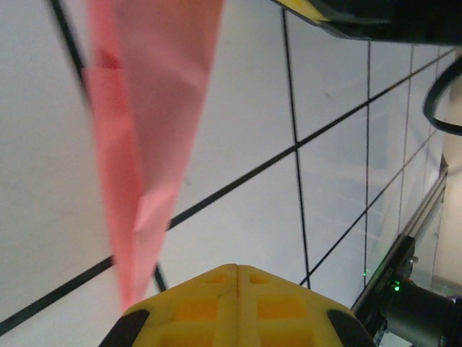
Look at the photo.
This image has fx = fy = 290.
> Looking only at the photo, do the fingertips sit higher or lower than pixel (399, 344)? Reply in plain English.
In the photo, the fingertips appear higher than pixel (399, 344).
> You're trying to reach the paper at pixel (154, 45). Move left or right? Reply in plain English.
Going by the photo, left.
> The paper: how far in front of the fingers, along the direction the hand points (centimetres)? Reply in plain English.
Approximately 3.5 cm.
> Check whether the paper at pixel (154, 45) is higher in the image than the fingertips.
Yes.
